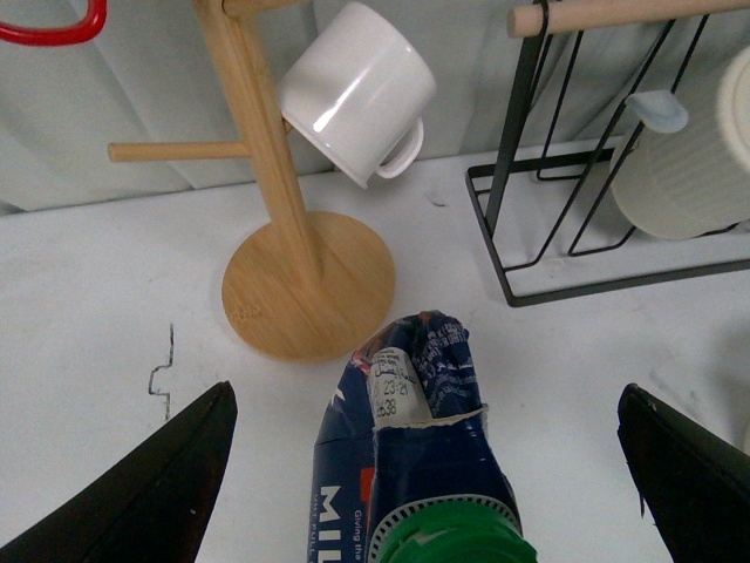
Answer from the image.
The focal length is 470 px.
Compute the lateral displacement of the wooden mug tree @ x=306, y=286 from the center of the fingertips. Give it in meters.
0.056 m left

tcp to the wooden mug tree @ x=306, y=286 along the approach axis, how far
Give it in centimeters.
roughly 20.5 cm

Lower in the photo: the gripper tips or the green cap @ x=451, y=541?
the green cap @ x=451, y=541

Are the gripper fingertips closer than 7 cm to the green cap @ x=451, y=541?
yes

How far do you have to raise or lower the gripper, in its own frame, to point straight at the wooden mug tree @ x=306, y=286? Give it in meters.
0.092 m down

